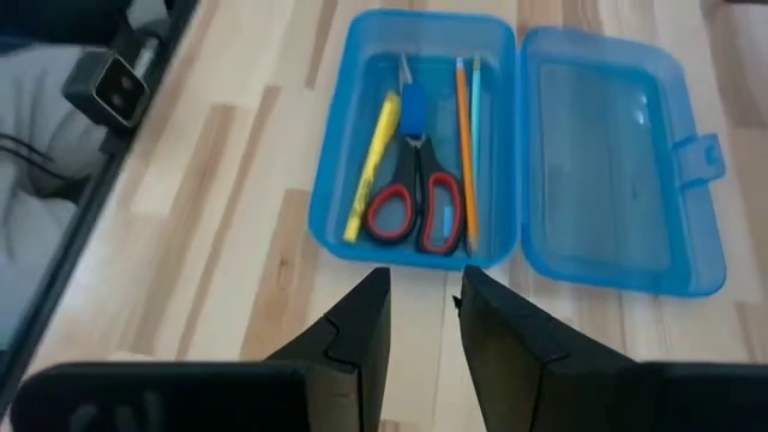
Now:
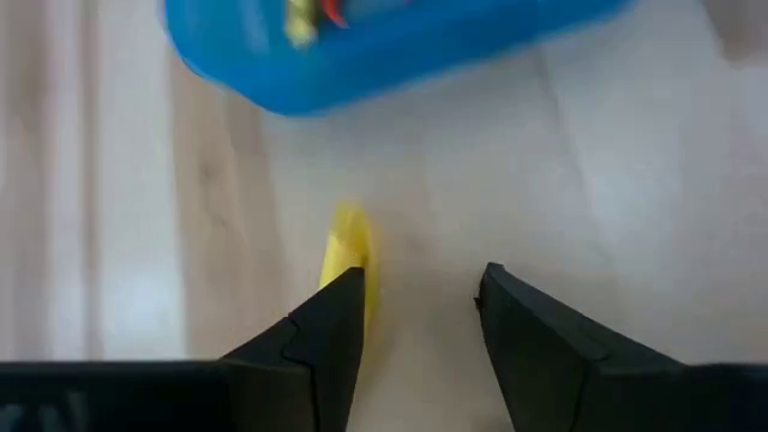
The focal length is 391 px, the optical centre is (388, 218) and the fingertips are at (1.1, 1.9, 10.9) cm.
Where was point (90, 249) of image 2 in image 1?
[205, 278]
